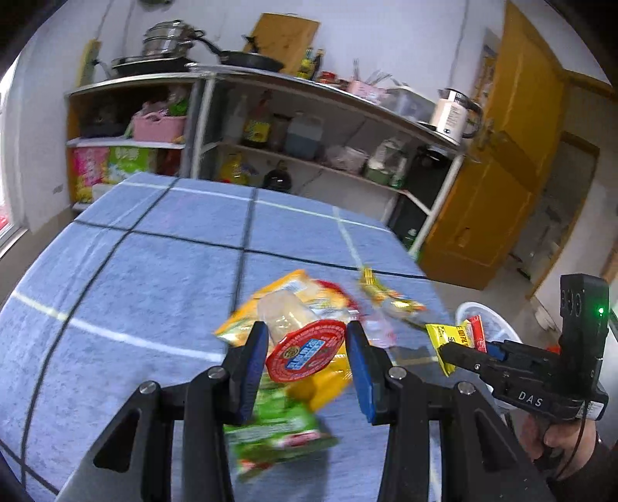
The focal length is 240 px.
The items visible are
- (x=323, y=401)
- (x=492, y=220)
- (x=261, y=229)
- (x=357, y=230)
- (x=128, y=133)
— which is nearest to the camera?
(x=323, y=401)

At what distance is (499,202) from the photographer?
0.983m

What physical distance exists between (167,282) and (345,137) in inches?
47.41

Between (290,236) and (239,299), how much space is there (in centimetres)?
15.2

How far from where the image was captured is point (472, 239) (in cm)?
112.5

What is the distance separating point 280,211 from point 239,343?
0.284 meters

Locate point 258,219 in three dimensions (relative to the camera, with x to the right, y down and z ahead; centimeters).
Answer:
(-7.5, -7.3, 36.9)

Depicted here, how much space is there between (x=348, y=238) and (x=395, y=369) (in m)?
0.347

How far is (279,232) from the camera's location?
0.356 m

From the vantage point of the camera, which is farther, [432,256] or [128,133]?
[432,256]

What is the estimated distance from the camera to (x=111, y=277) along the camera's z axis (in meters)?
0.188

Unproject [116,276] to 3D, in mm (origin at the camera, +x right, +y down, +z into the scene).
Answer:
(-198, 12, 192)

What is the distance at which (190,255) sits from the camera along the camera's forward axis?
0.255 metres

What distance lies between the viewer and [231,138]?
941mm

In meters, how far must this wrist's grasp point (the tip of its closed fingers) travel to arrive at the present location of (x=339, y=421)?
0.095

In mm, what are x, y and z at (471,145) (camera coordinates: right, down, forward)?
(789, -570, 819)

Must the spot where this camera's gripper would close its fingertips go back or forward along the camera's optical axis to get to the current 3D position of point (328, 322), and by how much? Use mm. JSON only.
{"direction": "back", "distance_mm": 26}

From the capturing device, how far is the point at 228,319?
205 millimetres

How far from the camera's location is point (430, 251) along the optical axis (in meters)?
1.145

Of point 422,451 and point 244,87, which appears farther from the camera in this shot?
point 244,87

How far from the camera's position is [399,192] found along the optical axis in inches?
44.91

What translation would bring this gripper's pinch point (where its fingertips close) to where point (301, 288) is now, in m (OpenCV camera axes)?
(-0.003, -0.013, 0.090)

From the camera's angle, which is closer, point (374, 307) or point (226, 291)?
point (226, 291)

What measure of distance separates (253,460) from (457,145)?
1.086 m

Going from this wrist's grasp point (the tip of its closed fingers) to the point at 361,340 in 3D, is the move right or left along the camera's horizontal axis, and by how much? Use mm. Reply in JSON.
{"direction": "right", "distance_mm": 25}

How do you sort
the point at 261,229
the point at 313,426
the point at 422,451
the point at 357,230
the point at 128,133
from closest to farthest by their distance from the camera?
the point at 422,451 < the point at 313,426 < the point at 261,229 < the point at 357,230 < the point at 128,133

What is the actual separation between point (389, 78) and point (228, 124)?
2.586 ft
